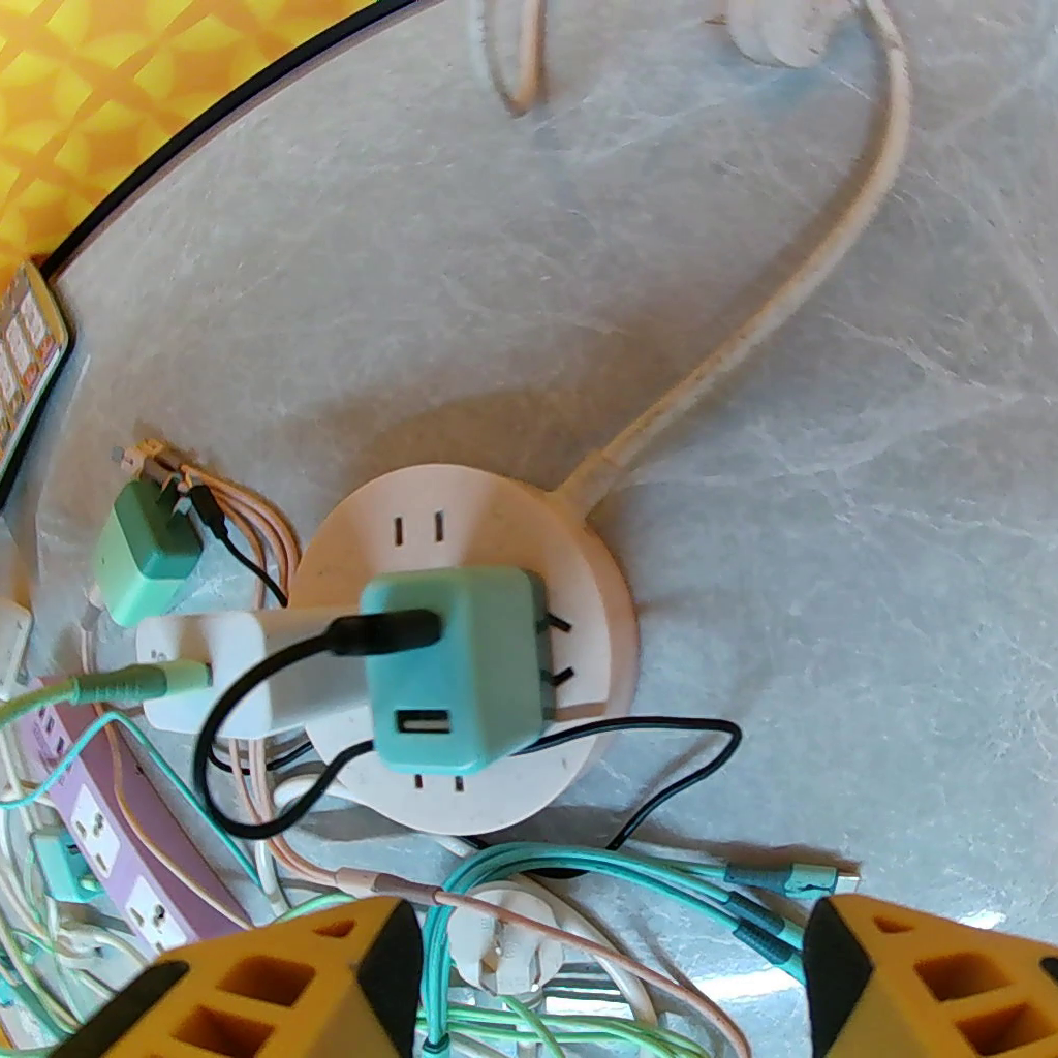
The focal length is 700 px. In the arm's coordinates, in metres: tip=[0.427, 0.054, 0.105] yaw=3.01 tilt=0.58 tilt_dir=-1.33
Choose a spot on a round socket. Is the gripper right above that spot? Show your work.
Round socket: pixel (506, 516)
Going straight down, the gripper lands at: (686, 762)
Offset right in the image: about -0.042 m
Offset up in the image: about 0.067 m
Image right, in the arm's axes = (cos(yaw), sin(yaw)) = (cos(3.01), sin(3.01)) = (-0.991, 0.131)
Image up, in the arm's axes = (-sin(yaw), cos(yaw)) = (-0.131, -0.991)
Move = offset right * image right + offset up * image up = -0.042 * (-0.991, 0.131) + 0.067 * (-0.131, -0.991) = (0.033, -0.072) m
New position = tip + move = (0.427, 0.054) + (0.033, -0.072) = (0.460, -0.018) m
Length of the move = sqrt(0.033^2 + (-0.072)^2) = 0.079 m
Lined up (within 0.02 m)? 0.079 >= 0.02, so no
